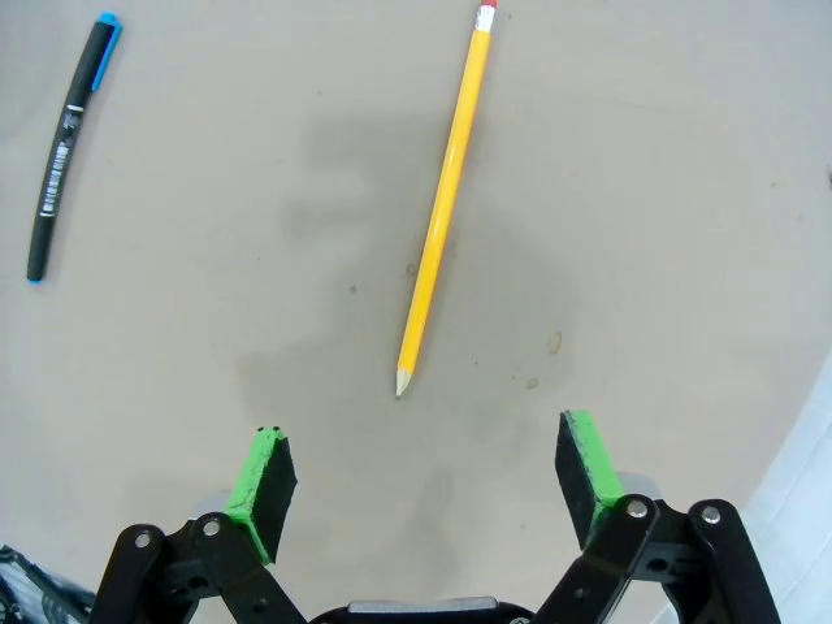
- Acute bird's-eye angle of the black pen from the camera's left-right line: 66°
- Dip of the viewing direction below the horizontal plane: 73°
